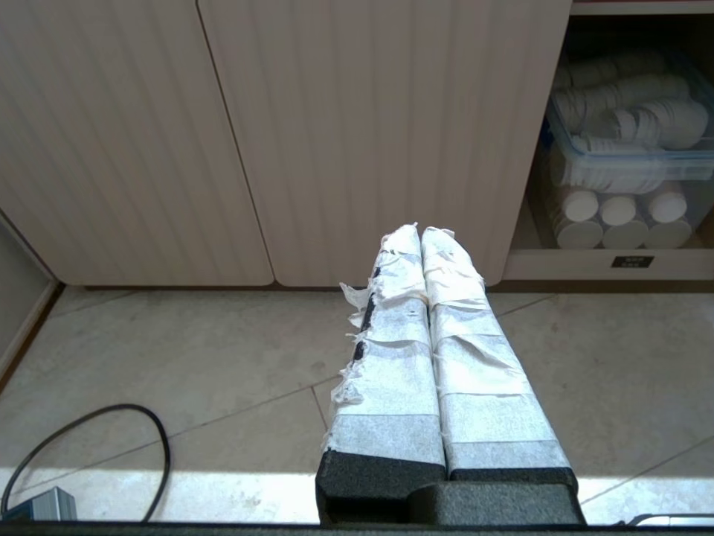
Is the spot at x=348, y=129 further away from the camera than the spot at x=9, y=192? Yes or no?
No

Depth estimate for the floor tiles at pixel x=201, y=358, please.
89.8cm

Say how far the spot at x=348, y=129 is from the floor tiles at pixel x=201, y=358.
50.2cm

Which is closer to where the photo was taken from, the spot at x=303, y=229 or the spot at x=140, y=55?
The spot at x=140, y=55

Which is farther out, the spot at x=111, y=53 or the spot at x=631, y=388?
The spot at x=631, y=388

